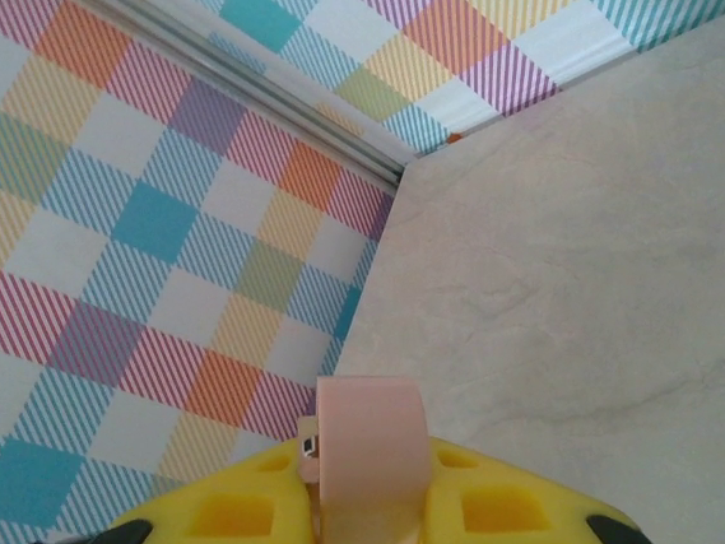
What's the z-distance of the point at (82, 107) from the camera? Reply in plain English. Somewhere near 63.7 cm.
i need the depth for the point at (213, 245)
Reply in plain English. 70.8 cm from the camera.
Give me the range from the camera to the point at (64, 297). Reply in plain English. About 60.9 cm.
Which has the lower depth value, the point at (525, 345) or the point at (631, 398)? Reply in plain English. The nearer one is the point at (631, 398).
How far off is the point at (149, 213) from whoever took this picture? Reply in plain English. I'd say 66.8 cm.
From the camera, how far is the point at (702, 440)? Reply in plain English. 29.3 cm or so.
